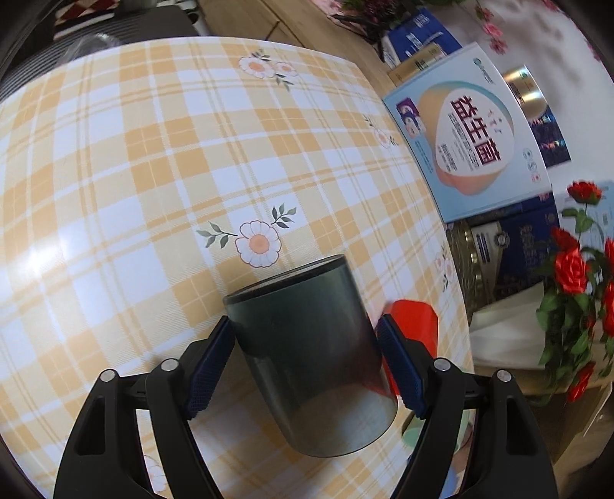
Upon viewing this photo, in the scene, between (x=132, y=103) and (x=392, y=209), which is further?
(x=392, y=209)

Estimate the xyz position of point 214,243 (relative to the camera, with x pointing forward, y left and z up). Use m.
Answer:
(0.131, 0.053, 0.007)

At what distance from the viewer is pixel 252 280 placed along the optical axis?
14.1 cm

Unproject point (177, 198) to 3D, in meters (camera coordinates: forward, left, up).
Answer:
(0.122, 0.075, 0.033)

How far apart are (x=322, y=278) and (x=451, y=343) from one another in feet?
1.04

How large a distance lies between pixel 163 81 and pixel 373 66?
507 millimetres

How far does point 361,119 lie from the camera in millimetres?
249

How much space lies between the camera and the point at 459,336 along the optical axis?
12.18 inches

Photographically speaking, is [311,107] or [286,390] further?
[311,107]

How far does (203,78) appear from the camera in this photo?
0.14 m

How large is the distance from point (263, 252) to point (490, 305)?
48.9 centimetres

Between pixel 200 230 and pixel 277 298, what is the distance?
72 millimetres

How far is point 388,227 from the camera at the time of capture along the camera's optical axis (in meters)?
0.23

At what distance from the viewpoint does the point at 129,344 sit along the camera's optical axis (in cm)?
9.2

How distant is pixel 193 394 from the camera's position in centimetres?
6.2

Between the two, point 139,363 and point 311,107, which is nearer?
point 139,363

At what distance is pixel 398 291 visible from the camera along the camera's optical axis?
222 millimetres
